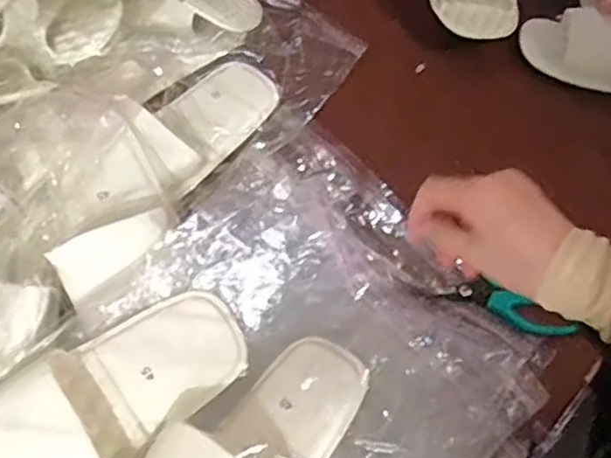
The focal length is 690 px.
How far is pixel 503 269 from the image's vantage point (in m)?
0.411

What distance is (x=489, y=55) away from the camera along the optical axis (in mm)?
706

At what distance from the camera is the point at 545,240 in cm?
39.9

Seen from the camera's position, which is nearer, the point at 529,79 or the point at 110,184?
the point at 110,184

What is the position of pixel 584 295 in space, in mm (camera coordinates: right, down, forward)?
(162, 39, 388)

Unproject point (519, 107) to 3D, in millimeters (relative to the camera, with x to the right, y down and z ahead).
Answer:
(224, -127, 699)

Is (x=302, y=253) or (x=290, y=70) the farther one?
(x=290, y=70)

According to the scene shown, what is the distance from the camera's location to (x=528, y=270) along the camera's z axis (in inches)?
15.83

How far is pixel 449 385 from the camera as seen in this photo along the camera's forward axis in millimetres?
494

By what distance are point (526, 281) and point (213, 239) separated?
0.240 meters

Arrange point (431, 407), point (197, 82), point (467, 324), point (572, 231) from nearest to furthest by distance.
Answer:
point (572, 231) < point (431, 407) < point (467, 324) < point (197, 82)

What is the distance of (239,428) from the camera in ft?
1.675

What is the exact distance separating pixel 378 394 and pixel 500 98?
0.353 metres

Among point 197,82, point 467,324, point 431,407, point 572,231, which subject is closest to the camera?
point 572,231

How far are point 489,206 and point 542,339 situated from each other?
198 millimetres

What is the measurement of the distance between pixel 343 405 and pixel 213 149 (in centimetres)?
28.2

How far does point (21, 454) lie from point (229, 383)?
14.4 centimetres

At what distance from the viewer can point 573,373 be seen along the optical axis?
21.51 inches

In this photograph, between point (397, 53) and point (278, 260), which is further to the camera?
point (397, 53)

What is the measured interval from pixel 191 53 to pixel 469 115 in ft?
0.970

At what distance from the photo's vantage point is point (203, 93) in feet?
2.237

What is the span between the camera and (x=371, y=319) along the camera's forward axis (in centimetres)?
55.0

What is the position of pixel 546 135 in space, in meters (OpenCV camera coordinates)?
(0.251, -0.097, 0.692)
